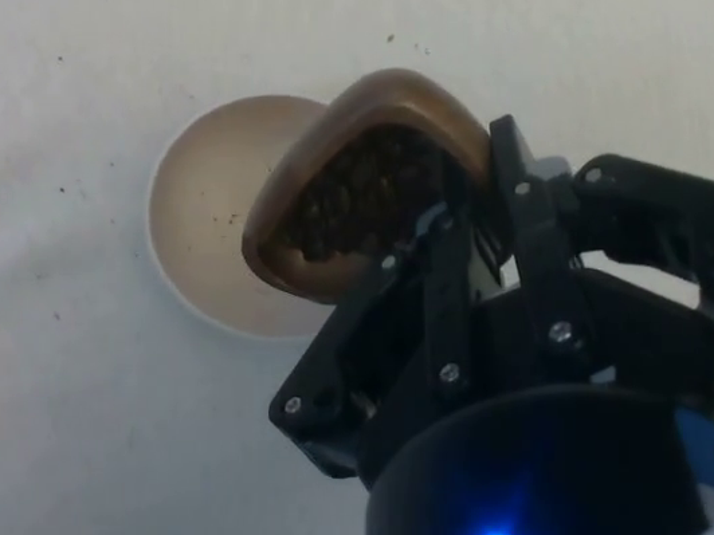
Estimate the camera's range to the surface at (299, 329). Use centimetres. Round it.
40 centimetres
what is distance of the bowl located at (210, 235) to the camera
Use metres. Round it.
0.41 metres
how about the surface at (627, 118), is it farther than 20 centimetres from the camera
Yes
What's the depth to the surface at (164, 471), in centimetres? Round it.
48 centimetres
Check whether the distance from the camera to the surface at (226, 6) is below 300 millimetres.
No
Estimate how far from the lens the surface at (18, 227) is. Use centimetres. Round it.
43 centimetres
